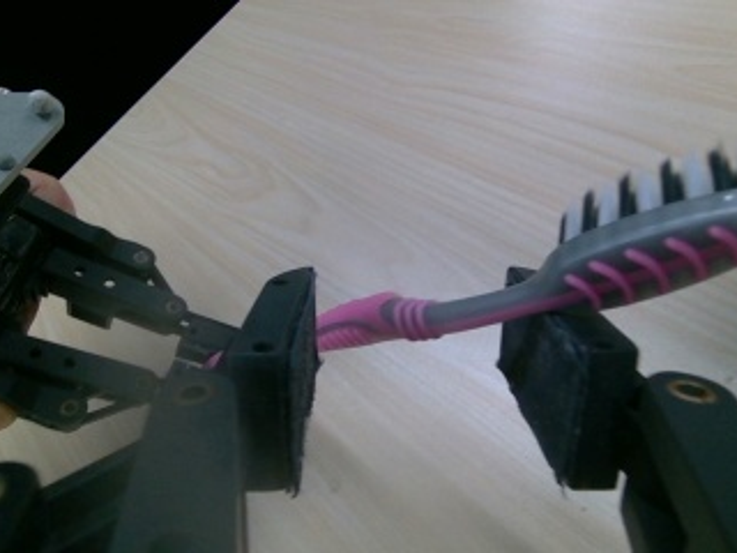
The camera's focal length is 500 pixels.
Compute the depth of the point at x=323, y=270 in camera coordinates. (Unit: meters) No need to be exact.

0.29

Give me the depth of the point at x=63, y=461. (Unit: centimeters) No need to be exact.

29

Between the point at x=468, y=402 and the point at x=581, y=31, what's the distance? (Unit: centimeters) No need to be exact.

24

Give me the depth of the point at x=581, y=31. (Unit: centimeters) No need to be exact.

30

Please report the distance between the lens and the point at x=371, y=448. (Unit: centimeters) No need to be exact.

22

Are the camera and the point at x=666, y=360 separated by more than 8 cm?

Yes.

